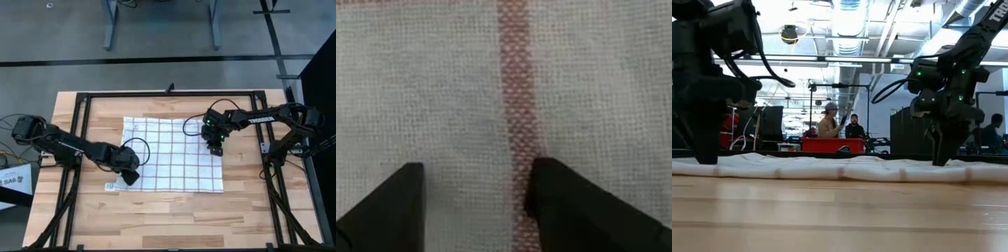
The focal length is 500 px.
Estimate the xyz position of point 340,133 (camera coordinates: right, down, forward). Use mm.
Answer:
(-36, 2, 105)

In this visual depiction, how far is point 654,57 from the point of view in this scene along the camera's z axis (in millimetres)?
103

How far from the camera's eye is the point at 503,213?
107 mm

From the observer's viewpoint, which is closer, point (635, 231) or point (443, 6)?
point (635, 231)

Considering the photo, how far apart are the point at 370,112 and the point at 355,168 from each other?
0.043ft

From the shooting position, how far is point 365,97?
10.4cm

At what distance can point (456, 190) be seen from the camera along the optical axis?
106 mm

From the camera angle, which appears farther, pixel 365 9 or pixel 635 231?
pixel 365 9

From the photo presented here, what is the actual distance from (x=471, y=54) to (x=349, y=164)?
3.6 centimetres

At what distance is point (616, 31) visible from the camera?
0.336ft

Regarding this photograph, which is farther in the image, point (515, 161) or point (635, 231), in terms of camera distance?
point (515, 161)

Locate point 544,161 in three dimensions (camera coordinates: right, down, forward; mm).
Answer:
(8, 7, 105)

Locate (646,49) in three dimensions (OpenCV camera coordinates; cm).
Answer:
(2.8, -1.5, 10.3)

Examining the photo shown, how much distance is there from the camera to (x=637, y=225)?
78mm

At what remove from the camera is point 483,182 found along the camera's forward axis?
106mm

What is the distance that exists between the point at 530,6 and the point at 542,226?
45mm

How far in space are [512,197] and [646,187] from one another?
0.027 m

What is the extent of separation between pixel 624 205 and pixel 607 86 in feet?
0.090

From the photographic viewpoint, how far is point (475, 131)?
105 millimetres

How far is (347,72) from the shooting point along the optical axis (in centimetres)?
10.4
